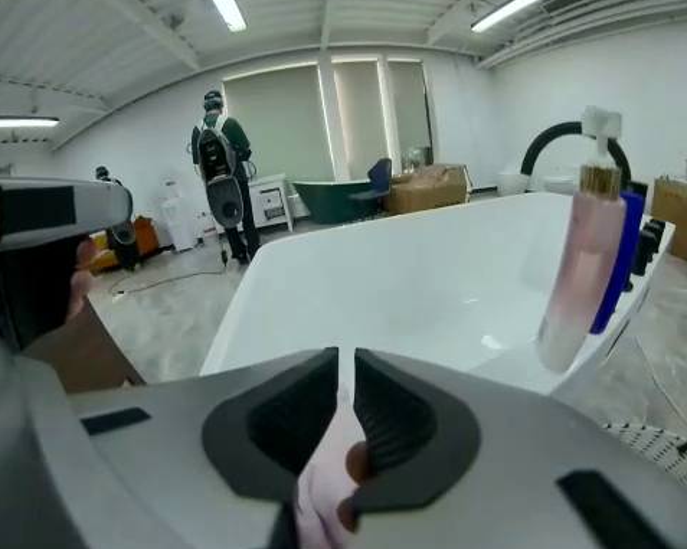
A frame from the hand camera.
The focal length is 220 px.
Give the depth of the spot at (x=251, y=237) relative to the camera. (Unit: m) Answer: 2.25 m
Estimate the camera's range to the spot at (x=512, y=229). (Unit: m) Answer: 0.91 m
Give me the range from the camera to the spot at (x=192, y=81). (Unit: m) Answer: 2.23 m
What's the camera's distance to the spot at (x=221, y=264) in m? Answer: 2.41 m
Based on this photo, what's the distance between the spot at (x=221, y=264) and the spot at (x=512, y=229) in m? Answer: 2.75 m
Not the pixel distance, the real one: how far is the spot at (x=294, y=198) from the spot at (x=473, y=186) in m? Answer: 3.45 m
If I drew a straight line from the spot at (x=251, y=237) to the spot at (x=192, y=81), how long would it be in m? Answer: 2.93 m
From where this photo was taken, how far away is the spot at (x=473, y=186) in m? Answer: 3.69 m
